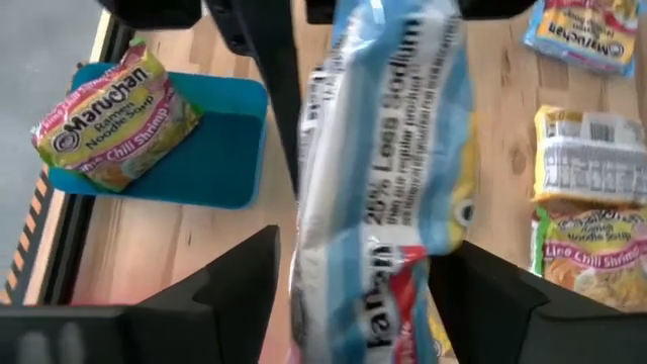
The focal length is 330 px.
Determine the left-right offset of the blue bin near (218, 152) from the fingertips. In m, please. -> I'd say 0.130 m left.
Approach-axis distance from fingertips to the blue bin near (218, 152), please. In m, please. -> 0.258 m forward.
